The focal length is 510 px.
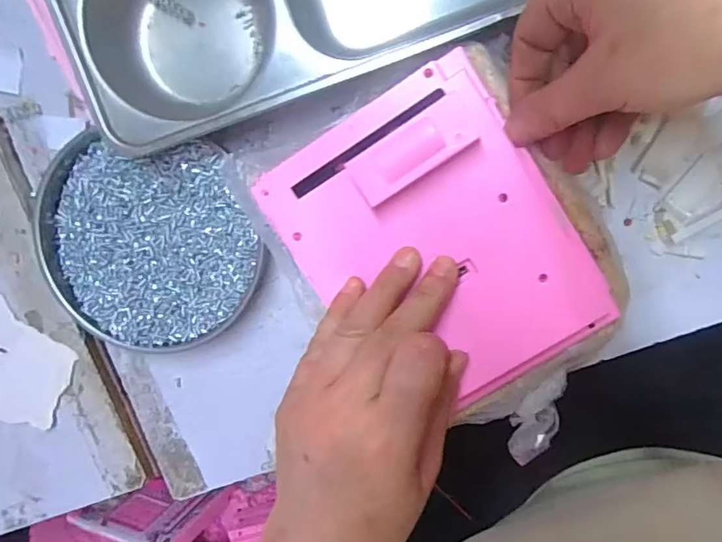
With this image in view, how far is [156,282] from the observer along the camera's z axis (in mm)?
322

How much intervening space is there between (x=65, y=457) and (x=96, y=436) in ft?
0.091

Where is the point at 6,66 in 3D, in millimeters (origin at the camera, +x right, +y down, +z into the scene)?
(-218, -127, 332)

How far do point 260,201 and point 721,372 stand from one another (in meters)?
0.348

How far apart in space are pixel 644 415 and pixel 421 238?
268 millimetres

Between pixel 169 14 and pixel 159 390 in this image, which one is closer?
pixel 169 14

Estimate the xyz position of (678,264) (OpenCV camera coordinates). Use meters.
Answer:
(0.189, -0.004, 0.286)

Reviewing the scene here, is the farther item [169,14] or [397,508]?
[169,14]

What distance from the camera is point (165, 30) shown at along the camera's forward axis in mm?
302

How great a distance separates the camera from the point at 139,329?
319mm

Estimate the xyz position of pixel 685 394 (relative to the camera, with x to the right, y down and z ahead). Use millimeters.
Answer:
(249, 94, 369)

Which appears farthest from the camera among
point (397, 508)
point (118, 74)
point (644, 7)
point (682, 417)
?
point (682, 417)

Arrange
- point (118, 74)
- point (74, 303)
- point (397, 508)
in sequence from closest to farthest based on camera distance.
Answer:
point (397, 508), point (118, 74), point (74, 303)

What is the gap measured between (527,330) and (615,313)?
48 mm

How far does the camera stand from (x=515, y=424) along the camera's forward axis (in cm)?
29.7

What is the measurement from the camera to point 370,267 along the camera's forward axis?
258mm

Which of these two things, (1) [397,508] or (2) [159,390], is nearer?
(1) [397,508]

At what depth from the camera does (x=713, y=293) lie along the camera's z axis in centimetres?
28.4

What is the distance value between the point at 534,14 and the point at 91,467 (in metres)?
0.377

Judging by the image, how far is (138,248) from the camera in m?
0.321

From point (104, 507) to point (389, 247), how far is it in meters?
0.620

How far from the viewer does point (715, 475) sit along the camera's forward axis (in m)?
0.216

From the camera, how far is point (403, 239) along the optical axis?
254 millimetres
